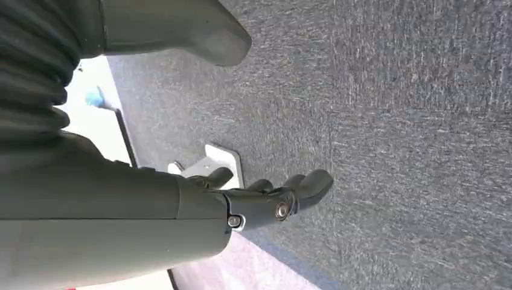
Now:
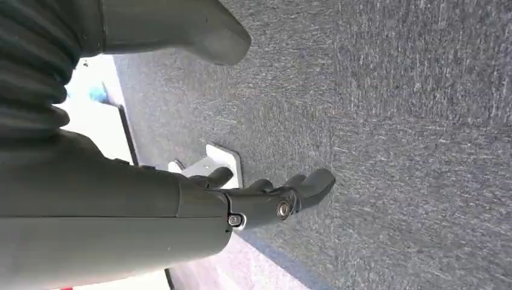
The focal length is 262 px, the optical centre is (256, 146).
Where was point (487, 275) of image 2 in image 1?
[490, 263]
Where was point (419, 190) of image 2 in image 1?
[420, 181]
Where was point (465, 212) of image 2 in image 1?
[467, 201]
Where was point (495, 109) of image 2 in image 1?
[492, 97]
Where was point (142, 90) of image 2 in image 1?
[139, 93]
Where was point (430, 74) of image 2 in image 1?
[426, 65]
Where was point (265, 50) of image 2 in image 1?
[261, 47]
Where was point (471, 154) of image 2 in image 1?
[471, 143]
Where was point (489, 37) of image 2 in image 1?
[485, 26]
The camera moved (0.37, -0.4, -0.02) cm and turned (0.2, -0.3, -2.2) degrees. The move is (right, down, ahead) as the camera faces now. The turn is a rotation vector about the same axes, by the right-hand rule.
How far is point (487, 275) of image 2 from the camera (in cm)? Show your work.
Match in image 1: (490, 263)
Lens distortion: small
Without the rotation = (490, 263) rotated by (-0.2, 0.3, 2.2) degrees = (488, 274)
Disparity in x = 488 - 487 = 1 px, too small to triangulate
Estimated depth ≈ 60.0 cm
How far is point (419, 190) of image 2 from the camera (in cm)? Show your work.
Match in image 1: (420, 181)
Lens distortion: small
Without the rotation = (420, 181) rotated by (-0.2, 0.3, 2.2) degrees = (421, 188)
Disparity in x = 421 - 419 = 2 px, too small to triangulate
Estimated depth ≈ 65.5 cm
